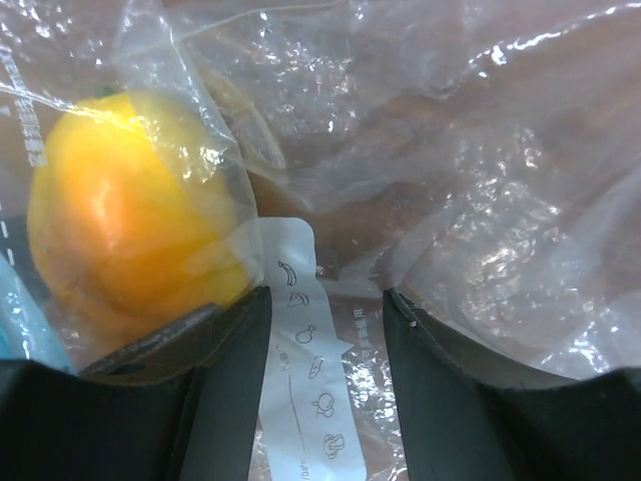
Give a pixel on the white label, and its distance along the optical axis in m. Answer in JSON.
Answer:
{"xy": [306, 391], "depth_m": 0.157}

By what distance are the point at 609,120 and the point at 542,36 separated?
1.32 inches

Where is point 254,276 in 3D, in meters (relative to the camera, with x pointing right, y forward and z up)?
(-0.026, 0.138, -0.010)

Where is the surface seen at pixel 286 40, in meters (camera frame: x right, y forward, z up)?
(-0.013, 0.122, 0.064)

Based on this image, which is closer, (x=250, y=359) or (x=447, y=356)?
(x=447, y=356)

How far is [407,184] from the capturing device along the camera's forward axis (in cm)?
13.3

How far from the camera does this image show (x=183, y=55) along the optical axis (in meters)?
0.123

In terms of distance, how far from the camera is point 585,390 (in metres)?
0.037

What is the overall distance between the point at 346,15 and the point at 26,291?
0.136 metres

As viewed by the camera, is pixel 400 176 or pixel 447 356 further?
pixel 400 176

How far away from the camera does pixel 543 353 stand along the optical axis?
0.504 feet

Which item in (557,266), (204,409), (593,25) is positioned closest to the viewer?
(204,409)

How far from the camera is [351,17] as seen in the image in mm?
117

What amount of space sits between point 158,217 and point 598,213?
0.462 feet

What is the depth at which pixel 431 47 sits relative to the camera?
0.385 ft

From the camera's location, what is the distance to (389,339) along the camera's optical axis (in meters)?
0.134

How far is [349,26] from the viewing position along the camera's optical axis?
0.118 meters

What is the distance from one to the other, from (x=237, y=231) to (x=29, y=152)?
9.4 centimetres
